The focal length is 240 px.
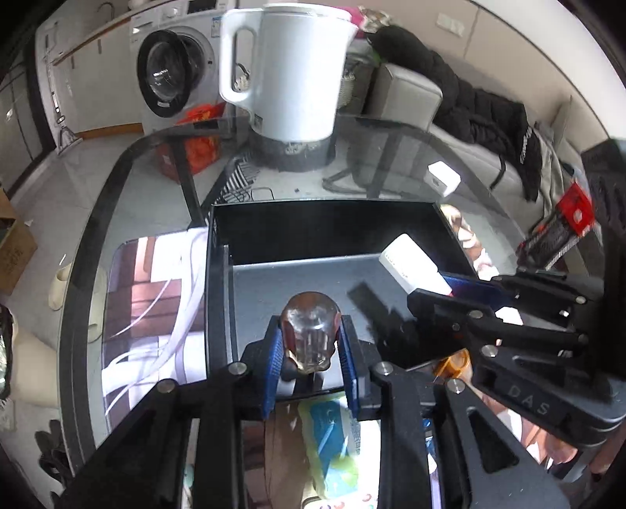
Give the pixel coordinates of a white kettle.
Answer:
(286, 74)

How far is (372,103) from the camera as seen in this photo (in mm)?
869

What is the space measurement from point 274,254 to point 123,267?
15.4 centimetres

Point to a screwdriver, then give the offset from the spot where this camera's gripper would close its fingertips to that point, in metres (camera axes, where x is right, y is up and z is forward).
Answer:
(310, 335), offset (0.000, 0.001, -0.027)

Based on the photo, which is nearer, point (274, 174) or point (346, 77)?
point (274, 174)

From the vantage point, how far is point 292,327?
0.106m

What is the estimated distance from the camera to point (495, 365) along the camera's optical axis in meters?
0.060

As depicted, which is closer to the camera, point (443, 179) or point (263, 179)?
point (263, 179)

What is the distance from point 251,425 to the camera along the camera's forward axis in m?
0.133

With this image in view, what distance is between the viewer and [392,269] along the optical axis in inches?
5.86

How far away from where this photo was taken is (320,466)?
11.2 centimetres

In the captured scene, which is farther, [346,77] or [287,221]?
[346,77]

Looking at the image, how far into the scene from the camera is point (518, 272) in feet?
0.396

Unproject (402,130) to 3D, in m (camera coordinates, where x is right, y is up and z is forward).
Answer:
(0.201, 0.288, 0.450)

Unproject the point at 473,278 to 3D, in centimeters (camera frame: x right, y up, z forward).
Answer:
(10.5, -1.2, 13.1)

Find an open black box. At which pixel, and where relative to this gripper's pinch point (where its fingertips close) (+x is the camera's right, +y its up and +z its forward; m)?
(329, 219), offset (0.013, 0.065, 0.047)

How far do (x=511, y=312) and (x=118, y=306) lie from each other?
0.420 meters

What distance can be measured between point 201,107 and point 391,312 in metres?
0.918

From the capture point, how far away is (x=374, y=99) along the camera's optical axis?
0.826 meters

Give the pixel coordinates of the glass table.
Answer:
[129,165]

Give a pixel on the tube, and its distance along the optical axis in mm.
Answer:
(413, 266), 142 mm

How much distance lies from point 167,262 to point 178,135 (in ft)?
0.929
